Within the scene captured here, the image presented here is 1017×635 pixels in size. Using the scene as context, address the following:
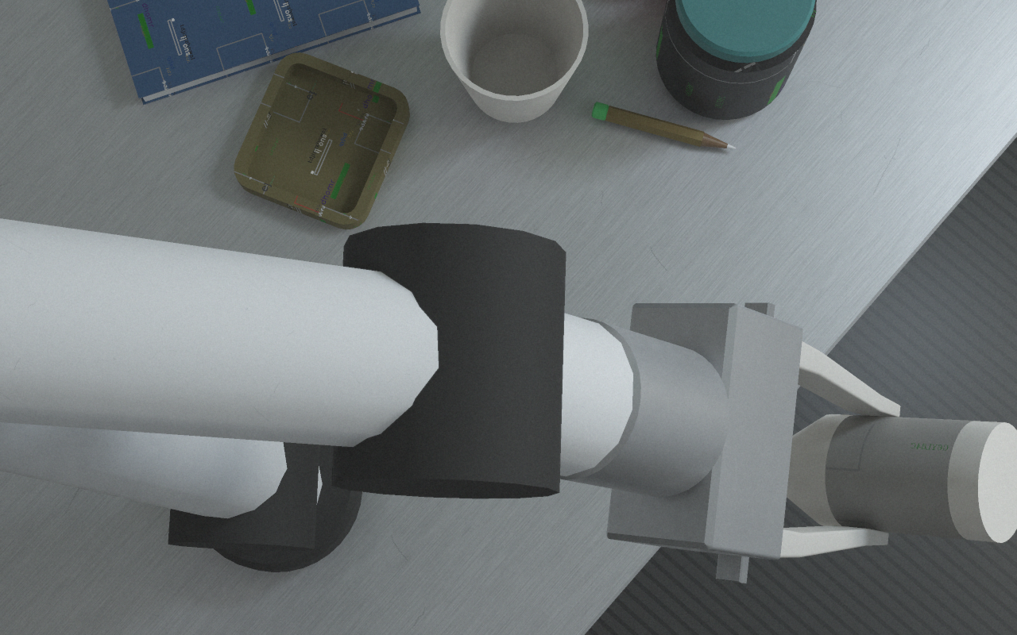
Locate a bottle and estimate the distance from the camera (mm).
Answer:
(907,475), 808 mm

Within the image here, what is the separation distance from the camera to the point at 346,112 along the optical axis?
1.101m

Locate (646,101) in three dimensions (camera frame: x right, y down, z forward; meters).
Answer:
(0.089, -0.140, 1.104)

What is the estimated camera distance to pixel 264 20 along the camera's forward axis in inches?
43.34

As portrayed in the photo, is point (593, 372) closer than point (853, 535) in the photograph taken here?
Yes

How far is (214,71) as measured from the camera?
109.5 cm

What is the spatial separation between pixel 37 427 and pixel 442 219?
1.660 feet

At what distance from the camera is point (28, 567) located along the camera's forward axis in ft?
3.451

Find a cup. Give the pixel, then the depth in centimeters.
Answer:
(514,51), 110.6 centimeters

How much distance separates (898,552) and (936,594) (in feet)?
0.179

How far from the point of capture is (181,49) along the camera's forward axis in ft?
3.601

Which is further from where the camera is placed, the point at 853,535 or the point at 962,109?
the point at 962,109

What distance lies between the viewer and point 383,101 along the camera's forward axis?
110.2 cm

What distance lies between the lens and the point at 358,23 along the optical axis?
1.100 metres

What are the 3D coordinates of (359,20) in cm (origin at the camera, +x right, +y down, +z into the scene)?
(-9.6, -19.2, 110.0)

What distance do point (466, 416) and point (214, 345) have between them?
0.090 m

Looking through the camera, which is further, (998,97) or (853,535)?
(998,97)

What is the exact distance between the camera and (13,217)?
109.3 cm

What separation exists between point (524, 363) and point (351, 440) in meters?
0.063
